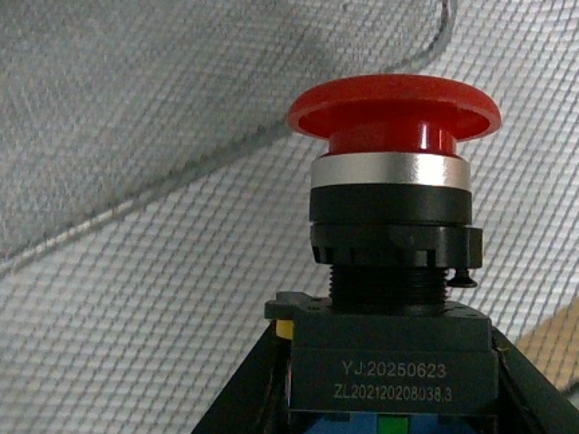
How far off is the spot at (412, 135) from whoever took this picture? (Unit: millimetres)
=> The spot at (412, 135) sits about 86mm away.
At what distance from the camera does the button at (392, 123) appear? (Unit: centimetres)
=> I'd estimate 8.7cm.
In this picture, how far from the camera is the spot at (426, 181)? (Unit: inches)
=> 3.3in.
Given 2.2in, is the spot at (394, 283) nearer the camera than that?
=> no
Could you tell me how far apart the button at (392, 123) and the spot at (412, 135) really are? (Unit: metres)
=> approx 0.004m
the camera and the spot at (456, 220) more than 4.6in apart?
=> no
